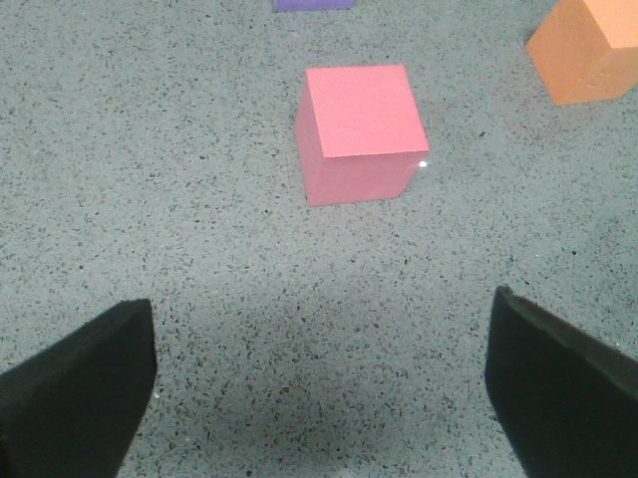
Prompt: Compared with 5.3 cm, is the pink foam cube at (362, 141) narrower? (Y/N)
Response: N

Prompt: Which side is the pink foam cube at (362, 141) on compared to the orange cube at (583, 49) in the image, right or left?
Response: left

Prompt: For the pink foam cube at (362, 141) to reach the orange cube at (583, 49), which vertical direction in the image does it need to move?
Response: up

